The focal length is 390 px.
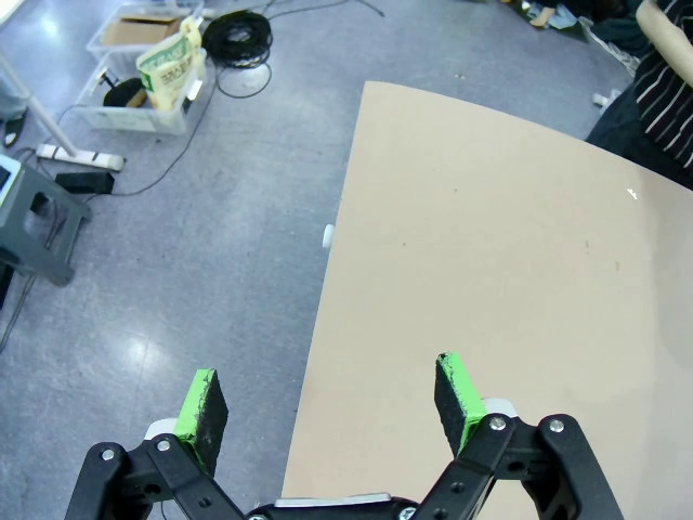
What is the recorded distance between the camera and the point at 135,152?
1.427m

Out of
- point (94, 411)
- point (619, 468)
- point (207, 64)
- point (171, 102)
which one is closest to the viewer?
point (619, 468)

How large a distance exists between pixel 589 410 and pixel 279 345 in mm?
1003

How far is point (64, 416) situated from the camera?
1.111 m

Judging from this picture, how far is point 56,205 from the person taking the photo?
4.459 ft

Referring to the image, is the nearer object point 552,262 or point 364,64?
point 552,262

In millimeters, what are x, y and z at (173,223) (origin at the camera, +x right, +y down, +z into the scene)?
(-633, -154, 1344)

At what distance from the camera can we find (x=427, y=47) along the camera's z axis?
1705 millimetres

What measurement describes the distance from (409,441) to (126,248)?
1.316 metres

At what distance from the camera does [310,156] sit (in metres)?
1.457

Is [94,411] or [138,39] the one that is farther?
[138,39]

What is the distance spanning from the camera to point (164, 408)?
1.152 meters

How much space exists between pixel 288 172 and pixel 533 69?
142.2 centimetres

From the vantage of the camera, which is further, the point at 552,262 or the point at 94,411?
the point at 94,411

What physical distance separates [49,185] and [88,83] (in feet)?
1.866

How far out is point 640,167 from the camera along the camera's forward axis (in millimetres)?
494

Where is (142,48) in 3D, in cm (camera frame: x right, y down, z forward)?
(-90.8, -96.9, 139.8)

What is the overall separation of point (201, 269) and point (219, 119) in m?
0.645

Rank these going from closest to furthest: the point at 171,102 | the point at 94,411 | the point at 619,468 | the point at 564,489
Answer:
the point at 564,489 < the point at 619,468 < the point at 94,411 < the point at 171,102

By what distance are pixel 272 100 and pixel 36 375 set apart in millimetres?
1487

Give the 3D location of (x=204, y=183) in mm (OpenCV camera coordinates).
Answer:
(-537, -310, 1400)

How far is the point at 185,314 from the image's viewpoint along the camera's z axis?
1.251 metres

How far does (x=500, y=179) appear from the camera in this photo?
0.456 metres
